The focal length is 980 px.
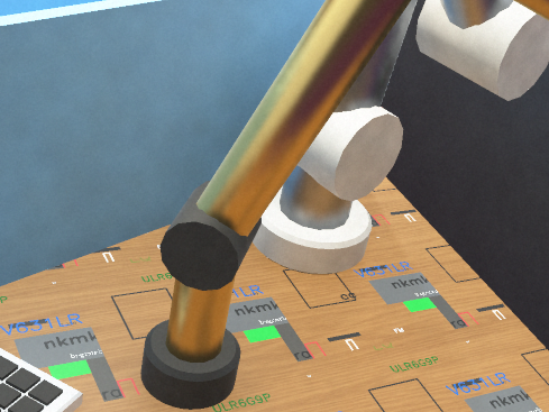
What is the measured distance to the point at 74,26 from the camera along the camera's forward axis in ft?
2.28

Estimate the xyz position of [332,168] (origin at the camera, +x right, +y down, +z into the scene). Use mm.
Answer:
(47, -30, 789)

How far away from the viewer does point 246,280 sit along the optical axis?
83.5cm

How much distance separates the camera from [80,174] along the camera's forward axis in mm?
774

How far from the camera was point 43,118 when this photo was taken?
2.357ft

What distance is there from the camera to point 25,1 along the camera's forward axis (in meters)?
1.14

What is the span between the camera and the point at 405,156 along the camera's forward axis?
133.4 centimetres

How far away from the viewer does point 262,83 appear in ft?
2.87

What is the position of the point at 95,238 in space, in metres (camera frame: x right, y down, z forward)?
(-0.148, 0.027, 0.824)

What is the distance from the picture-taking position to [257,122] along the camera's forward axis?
58.7 cm

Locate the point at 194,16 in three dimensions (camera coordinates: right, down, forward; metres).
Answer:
(-0.062, -0.149, 0.773)

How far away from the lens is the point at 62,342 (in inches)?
28.87

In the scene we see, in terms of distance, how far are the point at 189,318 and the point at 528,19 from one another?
1.193ft
